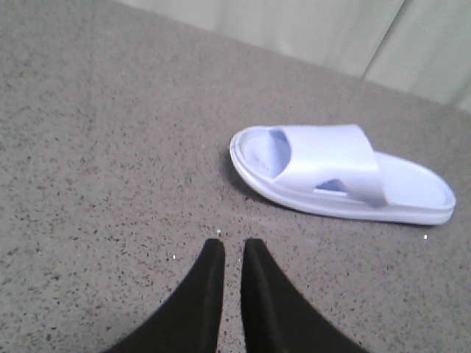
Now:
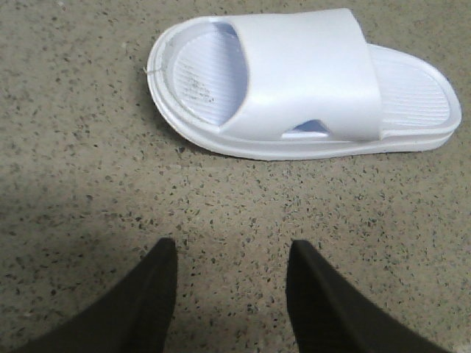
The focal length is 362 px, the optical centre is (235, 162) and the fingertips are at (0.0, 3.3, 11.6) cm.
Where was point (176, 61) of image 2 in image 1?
[246, 145]
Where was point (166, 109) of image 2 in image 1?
[240, 165]
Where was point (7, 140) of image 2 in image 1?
[147, 178]
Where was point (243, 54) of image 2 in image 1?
[288, 142]
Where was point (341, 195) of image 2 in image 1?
[363, 245]
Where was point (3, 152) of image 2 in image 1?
[145, 184]
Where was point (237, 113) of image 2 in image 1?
[284, 170]
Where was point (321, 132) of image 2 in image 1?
[342, 192]
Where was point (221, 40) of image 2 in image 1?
[273, 142]
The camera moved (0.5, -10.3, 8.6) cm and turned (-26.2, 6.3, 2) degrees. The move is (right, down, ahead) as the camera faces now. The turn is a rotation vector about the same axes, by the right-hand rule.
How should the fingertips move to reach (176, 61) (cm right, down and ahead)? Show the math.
Same point in image 1: (246, 145)
Lens distortion: small
Corrected for the turn = (246, 145) rotated by (26.2, -6.3, -2) degrees = (200, -38)
Parallax in y = -38 - 61 = -99 px
Pixels from centre = -38 - 162 = -200 px
Depth = (focal length · move down - pixels from centre · move ahead) / parallax = (362 · (-10.3) - (-200) · 8.6) / (-99) = (-3728.6 - (-1720)) / (-99) = -2008.6 / (-99) = 20.3 cm
Right of the camera = (x - centre x) · depth / focal length = (176 - 235) · 20.3 / 362 = -3.3 cm
Down from the camera = (y - centre y) · depth / focal length = (61 - 162) · 20.3 / 362 = -5.7 cm
From the fingertips = (right, down, depth) - fingertips = (-3.3, -5.7, 20.3) - (0.0, 3.3, 11.6) = (-3.3, -9.0, 8.7) cm
Between the fingers? no
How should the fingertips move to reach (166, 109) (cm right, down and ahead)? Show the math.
Same point in image 1: (240, 165)
Lens distortion: small
Corrected for the turn = (240, 165) rotated by (26.2, -6.3, -2) degrees = (195, -12)
Parallax in y = -12 - 109 = -121 px
Pixels from centre = -12 - 162 = -174 px
Depth = (focal length · move down - pixels from centre · move ahead) / parallax = (362 · (-10.3) - (-174) · 8.6) / (-121) = (-3728.6 - (-1496.4)) / (-121) = -2232.2 / (-121) = 18.4 cm
Right of the camera = (x - centre x) · depth / focal length = (166 - 235) · 18.4 / 362 = -3.5 cm
Down from the camera = (y - centre y) · depth / focal length = (109 - 162) · 18.4 / 362 = -2.7 cm
From the fingertips = (right, down, depth) - fingertips = (-3.5, -2.7, 18.4) - (0.0, 3.3, 11.6) = (-3.5, -6.0, 6.8) cm
Between the fingers? no
